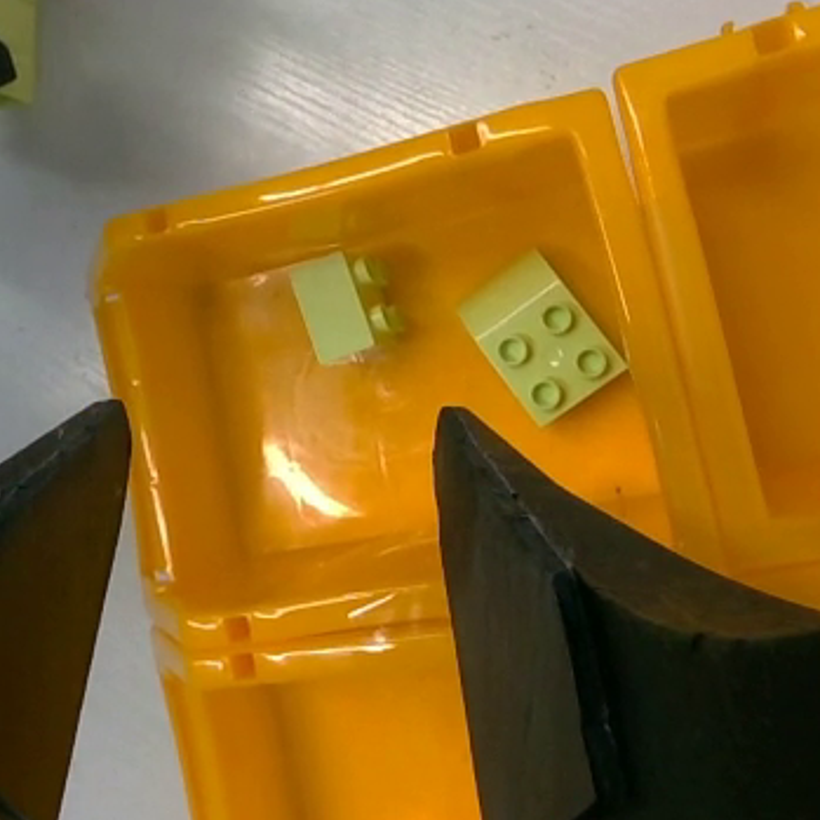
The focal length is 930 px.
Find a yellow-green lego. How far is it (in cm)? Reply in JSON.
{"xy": [529, 323], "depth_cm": 27.4}
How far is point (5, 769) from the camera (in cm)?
9.3
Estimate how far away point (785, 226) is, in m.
0.269
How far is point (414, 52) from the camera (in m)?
0.311
